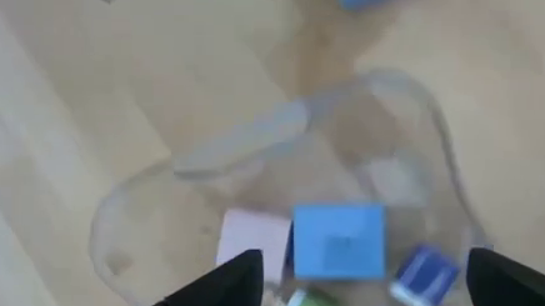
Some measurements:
Is the gripper going to be short of the blue block @ 338,230 even after moving 9 cm in the direction it points? Reply YES or NO.
YES.
Shift needed to aim at the bluish block @ 429,270, excluding any forward motion?
4.5 cm right / 6.6 cm down.
How much farther forward along the gripper's axis is the bluish block @ 429,270 than the fingertips?
About 10.9 cm.
Gripper aimed at the blue block @ 338,230, within 2.8 cm? Reply YES or NO.
NO.
